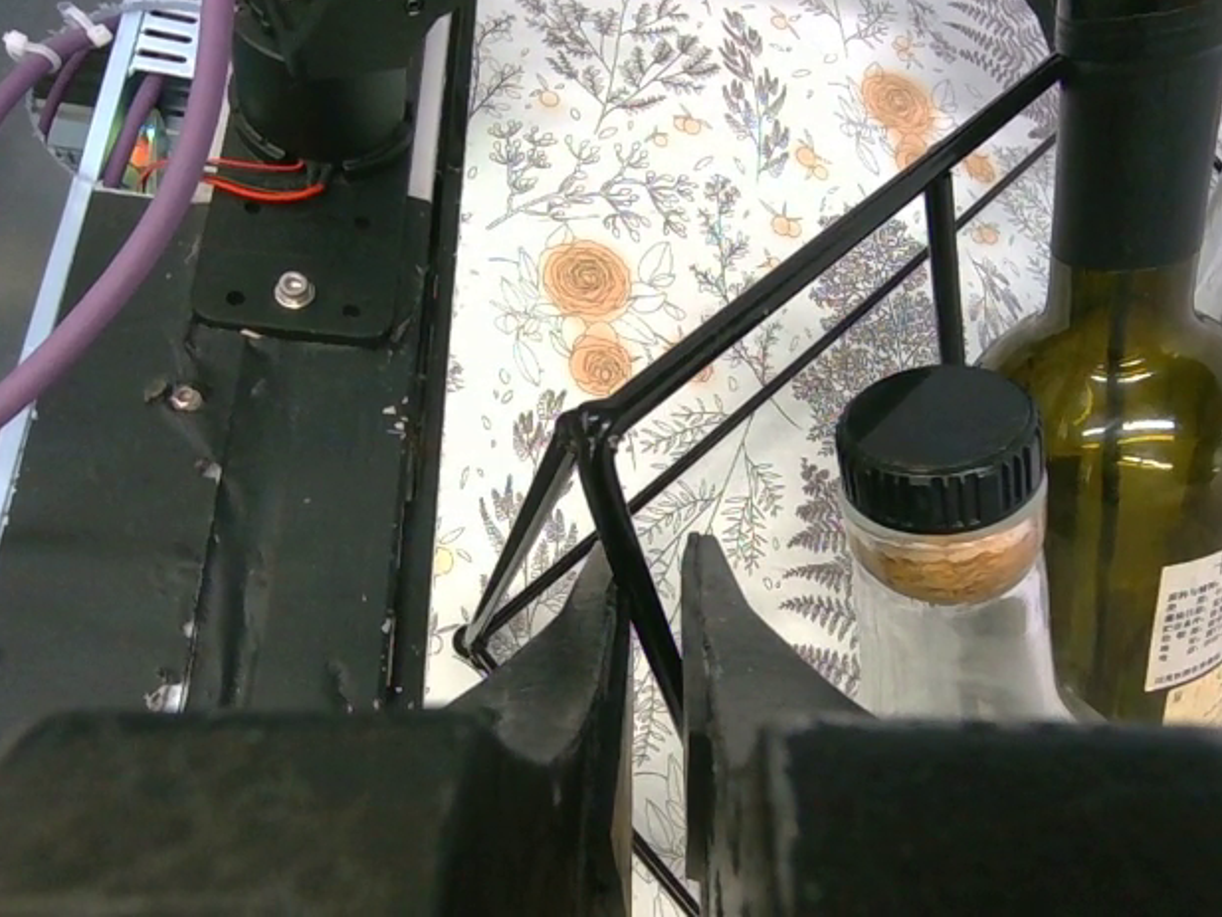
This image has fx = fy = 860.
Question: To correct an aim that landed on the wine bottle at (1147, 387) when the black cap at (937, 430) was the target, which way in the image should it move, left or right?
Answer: left

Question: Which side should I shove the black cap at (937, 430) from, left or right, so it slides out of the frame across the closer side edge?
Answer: left

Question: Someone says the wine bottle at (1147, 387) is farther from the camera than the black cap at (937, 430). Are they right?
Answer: yes

